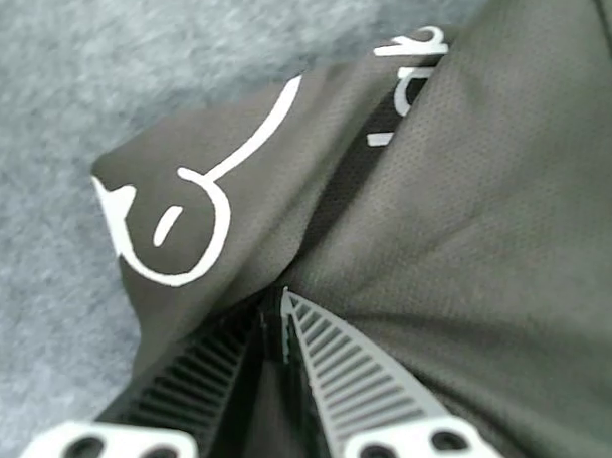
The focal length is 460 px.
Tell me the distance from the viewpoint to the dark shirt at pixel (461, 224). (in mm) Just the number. 128
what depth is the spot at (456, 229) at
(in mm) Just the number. 129
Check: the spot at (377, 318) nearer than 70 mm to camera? No
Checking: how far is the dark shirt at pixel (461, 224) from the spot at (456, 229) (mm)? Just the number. 2
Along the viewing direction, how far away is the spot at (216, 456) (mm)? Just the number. 84
